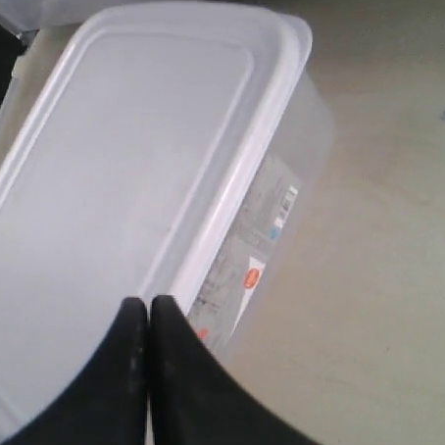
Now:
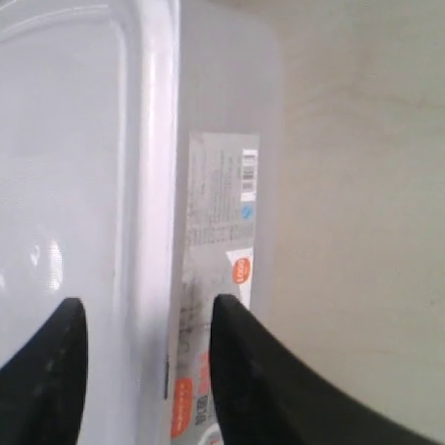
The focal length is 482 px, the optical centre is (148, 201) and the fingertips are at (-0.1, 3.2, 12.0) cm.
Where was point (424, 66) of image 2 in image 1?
[437, 178]
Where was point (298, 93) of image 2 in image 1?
[332, 169]
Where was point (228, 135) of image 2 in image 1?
[287, 169]
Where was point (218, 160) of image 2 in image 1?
[275, 182]
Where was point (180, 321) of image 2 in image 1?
[201, 289]
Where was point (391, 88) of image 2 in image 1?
[407, 187]
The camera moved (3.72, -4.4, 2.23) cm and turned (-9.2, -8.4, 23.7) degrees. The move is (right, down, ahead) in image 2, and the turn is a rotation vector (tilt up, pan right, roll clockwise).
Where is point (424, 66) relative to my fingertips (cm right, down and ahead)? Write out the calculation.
Match in image 1: (437, 178)
Lens distortion: small
With the camera's turn undone = (437, 178) rotated by (9.2, 8.4, -23.7) degrees = (500, -55)
Shift in y = -55 - 66 = -121 px
Pixels from centre = -55 - 201 = -256 px
Depth = (focal length × move down - pixels from centre × move ahead) / shift = (482 × (-4.4) - (-256) × 2.23) / (-121) = (-2120.8 - (-570.88)) / (-121) = -1549.92 / (-121) = 12.8 cm
Right of the camera = (x - centre x) × depth / focal length = (424 - 148) × 12.8 / 482 = 7.3 cm
Down from the camera = (y - centre y) × depth / focal length = (66 - 201) × 12.8 / 482 = -3.6 cm
From the fingertips = (right, down, depth) - fingertips = (7.3, -3.6, 12.8) - (-0.1, 3.2, 12.0) = (7.4, -6.8, 0.8) cm
Would closing now pinch that exact spot? no
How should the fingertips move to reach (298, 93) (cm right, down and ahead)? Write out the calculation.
Match in image 1: (332, 169)
Lens distortion: small
With the camera's turn undone = (332, 169) rotated by (9.2, 8.4, -23.7) degrees = (376, -9)
Shift in y = -9 - 93 = -102 px
Pixels from centre = -9 - 201 = -210 px
Depth = (focal length × move down - pixels from centre × move ahead) / shift = (482 × (-4.4) - (-210) × 2.23) / (-102) = (-2120.8 - (-468.3)) / (-102) = -1652.5 / (-102) = 16.2 cm
Right of the camera = (x - centre x) × depth / focal length = (298 - 148) × 16.2 / 482 = 5.0 cm
Down from the camera = (y - centre y) × depth / focal length = (93 - 201) × 16.2 / 482 = -3.6 cm
From the fingertips = (right, down, depth) - fingertips = (5.0, -3.6, 16.2) - (-0.1, 3.2, 12.0) = (5.1, -6.8, 4.2) cm
Would closing now pinch that exact spot? no
